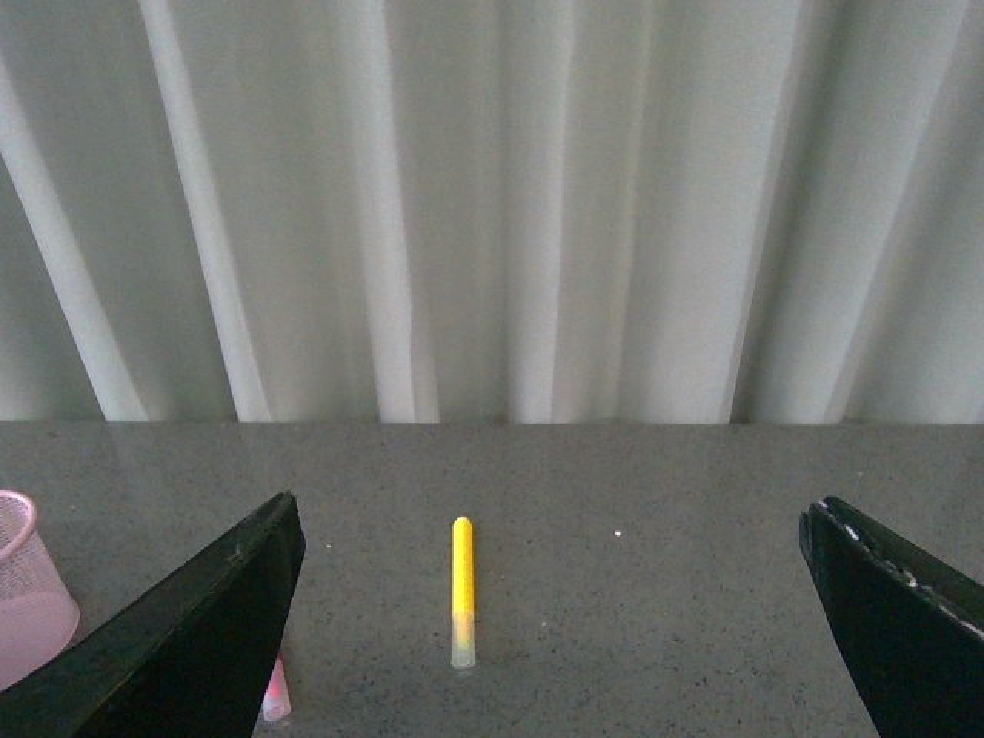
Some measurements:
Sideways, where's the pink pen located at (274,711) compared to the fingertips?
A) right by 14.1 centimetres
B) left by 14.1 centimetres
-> B
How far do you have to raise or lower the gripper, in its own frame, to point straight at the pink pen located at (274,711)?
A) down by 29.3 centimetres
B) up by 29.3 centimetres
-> A
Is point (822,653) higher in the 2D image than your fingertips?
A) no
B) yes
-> A
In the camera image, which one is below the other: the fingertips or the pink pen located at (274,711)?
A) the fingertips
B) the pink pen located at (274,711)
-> B
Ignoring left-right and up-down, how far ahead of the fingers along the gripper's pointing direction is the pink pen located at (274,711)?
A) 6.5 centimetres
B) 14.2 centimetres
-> B
